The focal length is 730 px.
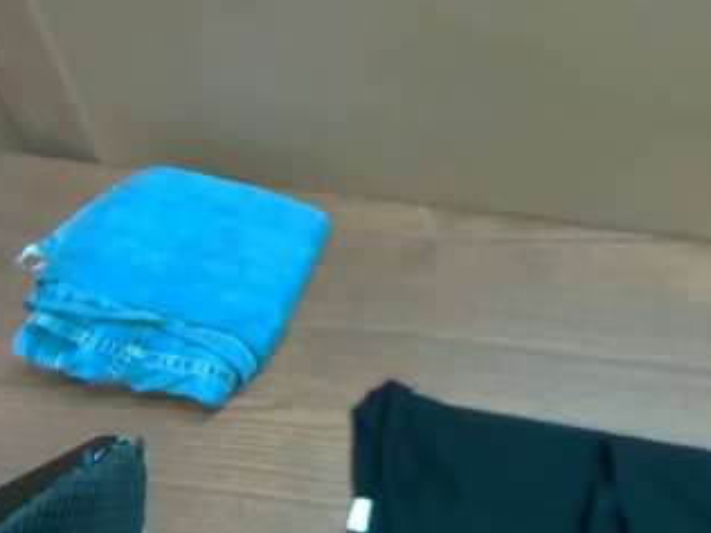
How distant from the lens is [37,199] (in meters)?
0.85

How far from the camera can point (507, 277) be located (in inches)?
29.86

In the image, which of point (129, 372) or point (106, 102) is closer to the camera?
point (129, 372)

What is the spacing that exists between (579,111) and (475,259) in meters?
0.20

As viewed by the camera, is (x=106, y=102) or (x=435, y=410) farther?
(x=106, y=102)

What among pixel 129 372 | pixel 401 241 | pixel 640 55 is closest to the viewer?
pixel 640 55

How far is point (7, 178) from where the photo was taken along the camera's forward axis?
0.87 meters

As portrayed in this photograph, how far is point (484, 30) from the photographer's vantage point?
2.047 ft

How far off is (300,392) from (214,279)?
131 mm

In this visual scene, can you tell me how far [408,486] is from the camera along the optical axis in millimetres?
628

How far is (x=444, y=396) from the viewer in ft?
2.25

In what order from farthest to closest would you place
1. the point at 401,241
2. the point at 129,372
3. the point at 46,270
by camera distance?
the point at 401,241 > the point at 46,270 > the point at 129,372

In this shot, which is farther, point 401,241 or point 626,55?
point 401,241

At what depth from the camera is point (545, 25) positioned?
60.5 cm

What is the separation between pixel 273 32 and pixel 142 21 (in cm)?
12.1

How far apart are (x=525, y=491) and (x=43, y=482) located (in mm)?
588

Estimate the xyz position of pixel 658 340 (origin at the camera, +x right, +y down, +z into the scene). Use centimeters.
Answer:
(30.5, 7.6, 70.3)

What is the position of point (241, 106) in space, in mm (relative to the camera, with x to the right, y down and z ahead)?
(-110, -162, 761)

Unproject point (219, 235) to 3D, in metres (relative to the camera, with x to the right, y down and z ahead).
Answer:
(-0.127, -0.032, 0.748)

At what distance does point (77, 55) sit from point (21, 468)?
38.0cm

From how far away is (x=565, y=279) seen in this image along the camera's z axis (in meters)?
0.75

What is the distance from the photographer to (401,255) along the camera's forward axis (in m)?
0.78

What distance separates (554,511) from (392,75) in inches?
16.40
